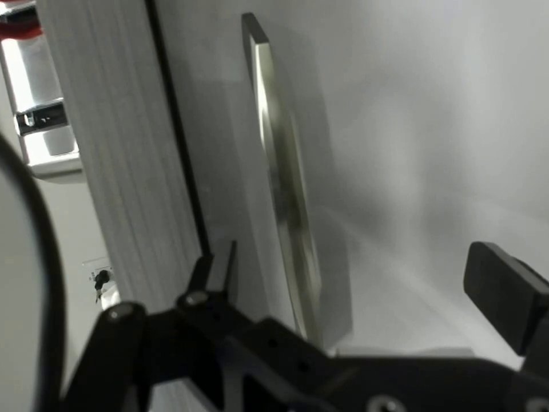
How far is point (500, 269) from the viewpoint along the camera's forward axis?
0.14m

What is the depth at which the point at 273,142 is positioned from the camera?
176 mm

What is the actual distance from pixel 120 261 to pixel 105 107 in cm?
6.1

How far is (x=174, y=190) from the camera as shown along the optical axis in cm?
16.9

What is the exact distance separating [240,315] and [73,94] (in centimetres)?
10.9

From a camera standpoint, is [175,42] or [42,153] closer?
[175,42]

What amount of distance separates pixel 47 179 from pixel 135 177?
448mm

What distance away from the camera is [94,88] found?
0.16 metres

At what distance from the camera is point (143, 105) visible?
0.16 m

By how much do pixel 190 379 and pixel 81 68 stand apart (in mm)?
118

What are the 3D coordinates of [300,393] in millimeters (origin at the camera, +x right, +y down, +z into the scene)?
(5, 35, 78)

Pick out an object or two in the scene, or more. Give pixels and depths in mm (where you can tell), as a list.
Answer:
- topmost drawer (407, 160)
- grey counter (124, 149): 163 mm

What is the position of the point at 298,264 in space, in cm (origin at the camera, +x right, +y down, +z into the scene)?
(1.1, 2.7, 19.0)

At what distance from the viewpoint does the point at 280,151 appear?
17.8 centimetres

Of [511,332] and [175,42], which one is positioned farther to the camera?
[175,42]

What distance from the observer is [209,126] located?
0.19 m

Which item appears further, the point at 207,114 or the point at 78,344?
the point at 78,344

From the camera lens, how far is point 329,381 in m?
0.08
